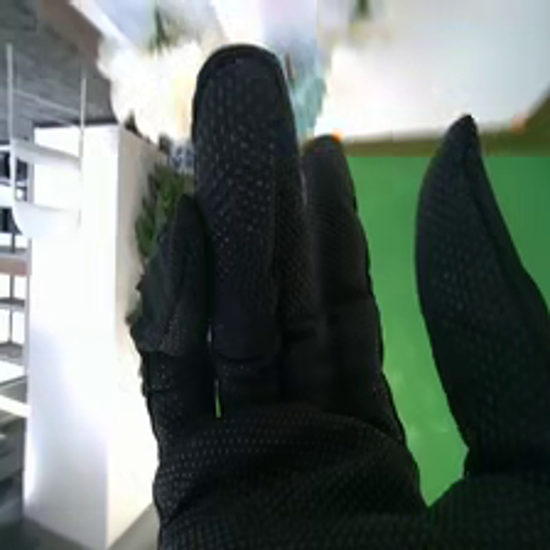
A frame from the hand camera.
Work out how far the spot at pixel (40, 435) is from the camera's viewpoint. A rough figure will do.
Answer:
283 centimeters
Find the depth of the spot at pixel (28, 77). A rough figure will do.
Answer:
213 centimeters
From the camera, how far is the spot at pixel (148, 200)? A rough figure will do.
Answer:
291 centimeters
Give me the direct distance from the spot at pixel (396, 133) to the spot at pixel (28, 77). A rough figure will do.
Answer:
288 centimeters
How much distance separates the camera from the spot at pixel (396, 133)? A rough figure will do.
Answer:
26 centimeters
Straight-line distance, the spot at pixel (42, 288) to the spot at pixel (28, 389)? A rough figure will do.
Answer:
62 centimeters
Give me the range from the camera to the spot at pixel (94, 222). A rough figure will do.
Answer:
275 centimeters
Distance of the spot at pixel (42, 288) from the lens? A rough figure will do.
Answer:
285 centimeters
